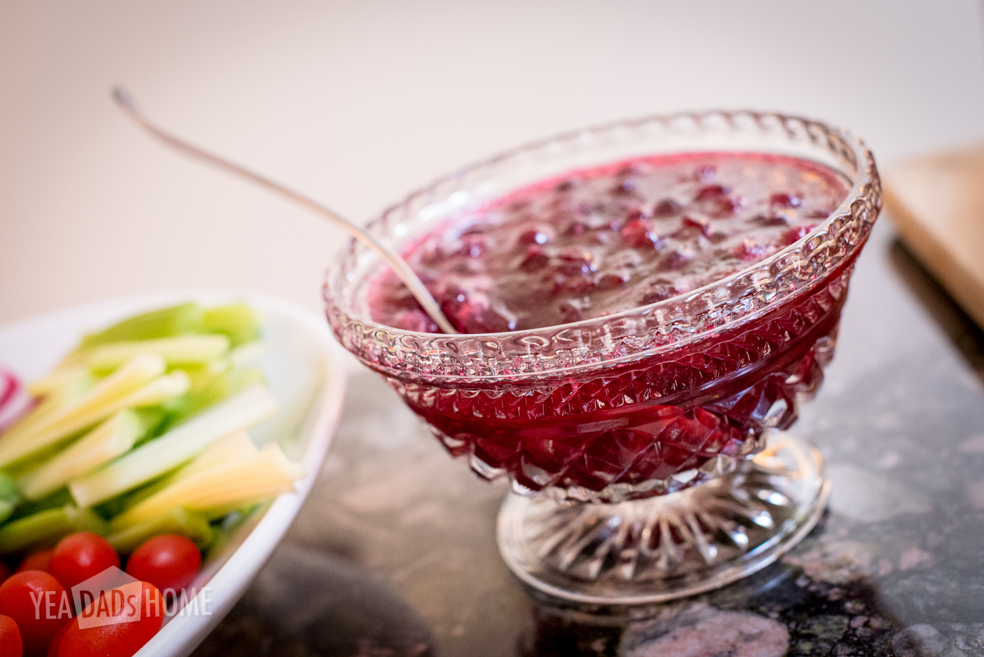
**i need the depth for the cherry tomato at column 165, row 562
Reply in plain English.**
Roughly 0.371m from the viewpoint.

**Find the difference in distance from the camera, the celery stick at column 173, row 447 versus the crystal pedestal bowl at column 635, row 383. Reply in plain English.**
About 0.083m.

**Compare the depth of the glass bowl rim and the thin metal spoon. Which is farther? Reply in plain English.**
My answer is the thin metal spoon.

